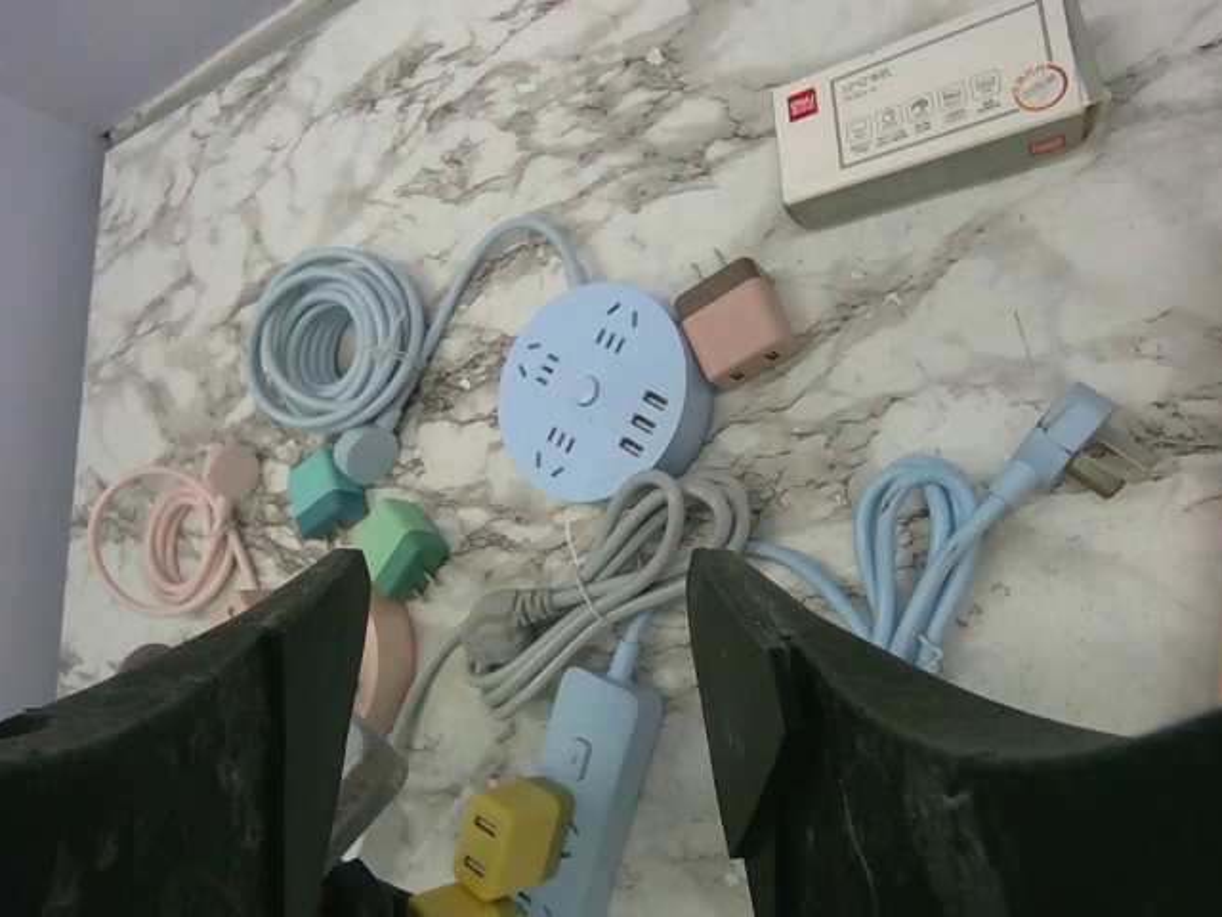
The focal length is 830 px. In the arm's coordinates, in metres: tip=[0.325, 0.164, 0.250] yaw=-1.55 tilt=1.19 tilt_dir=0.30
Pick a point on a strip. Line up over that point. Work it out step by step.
Strip: pixel (590, 765)
Going straight down, the gripper lands at: (877, 611)
Error right in the picture ≈ -0.125 m
Error up in the picture ≈ -0.064 m
Picture right, in the arm's axes = (cos(yaw), sin(yaw)) = (cos(-1.55), sin(-1.55)) = (0.021, -1.000)
Picture up, in the arm's axes = (-sin(yaw), cos(yaw)) = (1.000, 0.021)
Move = error right · picture right + error up · picture up = -0.125 · (0.021, -1.000) + (-0.064) · (1.000, 0.021) = (-0.067, 0.124) m
Goal = tip + move = (0.325, 0.164) + (-0.067, 0.124) = (0.258, 0.288) m
Distance to move = √((-0.067)² + 0.124²) = 0.141 m
Lined up before the move (within 0.02 m)? 0.141 ≥ 0.02, so no
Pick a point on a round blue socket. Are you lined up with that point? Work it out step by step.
Round blue socket: pixel (602, 392)
Going straight down, the gripper lands at: (877, 611)
Error right in the picture ≈ -0.110 m
Error up in the picture ≈ 0.106 m
Picture right, in the arm's axes = (cos(yaw), sin(yaw)) = (cos(-1.55), sin(-1.55)) = (0.021, -1.000)
Picture up, in the arm's axes = (-sin(yaw), cos(yaw)) = (1.000, 0.021)
Move = error right · picture right + error up · picture up = -0.110 · (0.021, -1.000) + 0.106 · (1.000, 0.021) = (0.104, 0.112) m
Goal = tip + move = (0.325, 0.164) + (0.104, 0.112) = (0.429, 0.276) m
Distance to move = √(0.104² + 0.112²) = 0.153 m
Lined up (within 0.02 m)? 0.153 ≥ 0.02, so no
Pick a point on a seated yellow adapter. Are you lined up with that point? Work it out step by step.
Seated yellow adapter: pixel (510, 835)
Going straight down, the gripper lands at: (877, 611)
Error right in the picture ≈ -0.136 m
Error up in the picture ≈ -0.088 m
Picture right, in the arm's axes = (cos(yaw), sin(yaw)) = (cos(-1.55), sin(-1.55)) = (0.021, -1.000)
Picture up, in the arm's axes = (-sin(yaw), cos(yaw)) = (1.000, 0.021)
Move = error right · picture right + error up · picture up = -0.136 · (0.021, -1.000) + (-0.088) · (1.000, 0.021) = (-0.091, 0.134) m
Goal = tip + move = (0.325, 0.164) + (-0.091, 0.134) = (0.234, 0.298) m
Distance to move = √((-0.091)² + 0.134²) = 0.162 m
Lined up (within 0.02 m)? 0.162 ≥ 0.02, so no
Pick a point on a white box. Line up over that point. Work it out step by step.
White box: pixel (936, 104)
Going straight down, the gripper lands at: (877, 611)
Error right in the picture ≈ 0.051 m
Error up in the picture ≈ 0.191 m
Picture right, in the arm's axes = (cos(yaw), sin(yaw)) = (cos(-1.55), sin(-1.55)) = (0.021, -1.000)
Picture up, in the arm's axes = (-sin(yaw), cos(yaw)) = (1.000, 0.021)
Move = error right · picture right + error up · picture up = 0.051 · (0.021, -1.000) + 0.191 · (1.000, 0.021) = (0.192, -0.047) m
Goal = tip + move = (0.325, 0.164) + (0.192, -0.047) = (0.517, 0.117) m
Distance to move = √(0.192² + (-0.047)²) = 0.198 m
Lined up before the move (within 0.02 m)? 0.198 ≥ 0.02, so no
